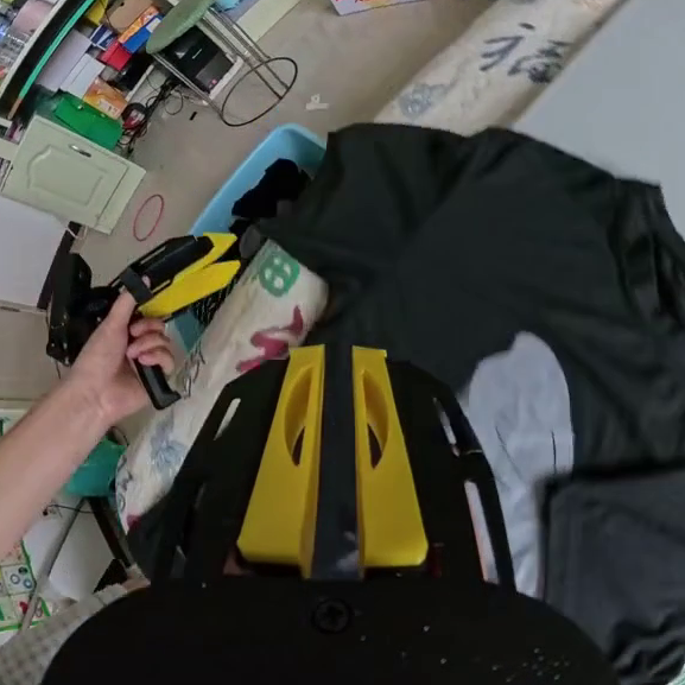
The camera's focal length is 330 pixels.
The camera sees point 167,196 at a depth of 1275 mm.
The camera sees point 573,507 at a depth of 190 mm.
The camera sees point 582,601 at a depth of 168 mm.
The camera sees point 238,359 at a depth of 370 mm.
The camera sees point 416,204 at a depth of 279 mm.
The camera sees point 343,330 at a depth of 286 mm.
